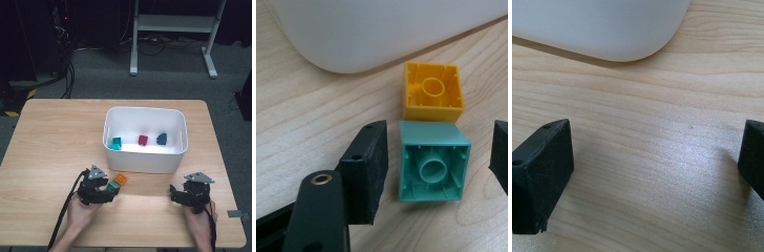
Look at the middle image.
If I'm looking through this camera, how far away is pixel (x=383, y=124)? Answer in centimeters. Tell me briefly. Pixel (x=383, y=124) has a depth from the camera of 9.7 cm.
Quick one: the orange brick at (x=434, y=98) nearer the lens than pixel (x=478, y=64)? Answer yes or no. Yes
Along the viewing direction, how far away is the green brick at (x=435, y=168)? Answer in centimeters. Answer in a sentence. The camera is separated from the green brick at (x=435, y=168) by 11.0 cm.
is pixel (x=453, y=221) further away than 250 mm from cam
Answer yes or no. No
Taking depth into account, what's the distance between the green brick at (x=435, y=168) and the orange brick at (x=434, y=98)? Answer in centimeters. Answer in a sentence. The vector from the green brick at (x=435, y=168) to the orange brick at (x=434, y=98) has a length of 3.8 cm.
